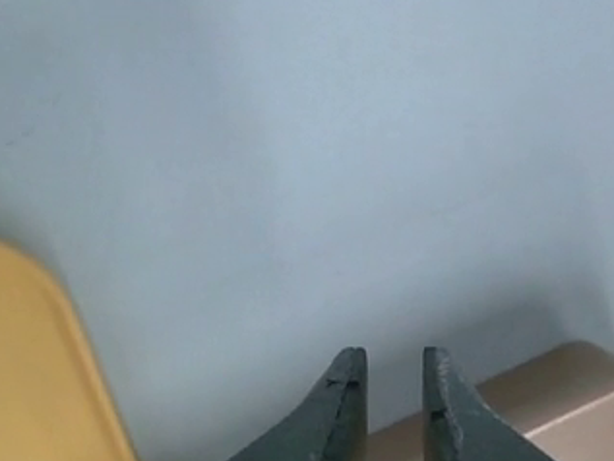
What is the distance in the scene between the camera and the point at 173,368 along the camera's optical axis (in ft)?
0.848

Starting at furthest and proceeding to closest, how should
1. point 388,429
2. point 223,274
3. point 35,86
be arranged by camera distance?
point 388,429 > point 223,274 > point 35,86

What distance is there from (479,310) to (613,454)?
0.240ft

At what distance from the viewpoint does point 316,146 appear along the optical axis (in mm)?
258

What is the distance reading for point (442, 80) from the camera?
0.265m

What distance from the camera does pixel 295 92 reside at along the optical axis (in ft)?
0.831

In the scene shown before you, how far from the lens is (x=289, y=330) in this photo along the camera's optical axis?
26.6cm

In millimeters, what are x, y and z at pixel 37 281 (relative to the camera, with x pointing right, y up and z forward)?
(-81, -16, 240)

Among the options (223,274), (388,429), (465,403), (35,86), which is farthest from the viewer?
(388,429)

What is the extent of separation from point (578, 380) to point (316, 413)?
6.99 inches

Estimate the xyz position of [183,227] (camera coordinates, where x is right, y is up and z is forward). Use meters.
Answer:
(-0.039, 0.001, 0.252)

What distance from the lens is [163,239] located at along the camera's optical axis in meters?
0.251

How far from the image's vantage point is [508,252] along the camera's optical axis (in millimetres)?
283

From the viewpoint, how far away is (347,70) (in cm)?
25.6

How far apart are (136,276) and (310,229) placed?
0.059 m

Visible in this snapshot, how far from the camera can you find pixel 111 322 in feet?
0.823

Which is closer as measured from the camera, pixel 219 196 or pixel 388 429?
pixel 219 196

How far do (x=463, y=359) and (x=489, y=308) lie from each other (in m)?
0.022

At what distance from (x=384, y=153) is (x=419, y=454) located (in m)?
0.103

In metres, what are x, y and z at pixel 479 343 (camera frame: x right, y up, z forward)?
(0.067, -0.044, 0.286)

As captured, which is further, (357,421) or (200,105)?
(200,105)

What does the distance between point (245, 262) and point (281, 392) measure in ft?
0.161
